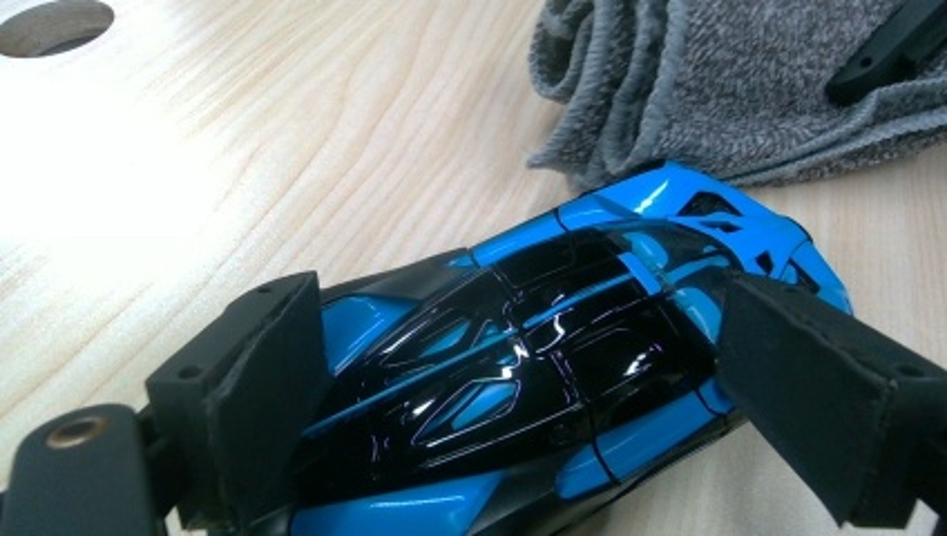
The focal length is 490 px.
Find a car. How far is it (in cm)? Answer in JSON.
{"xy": [523, 391], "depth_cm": 8.2}
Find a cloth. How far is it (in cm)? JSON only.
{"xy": [689, 79], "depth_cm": 13.1}
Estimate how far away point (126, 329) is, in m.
0.132
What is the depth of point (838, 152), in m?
0.152
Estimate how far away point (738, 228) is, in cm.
11.4
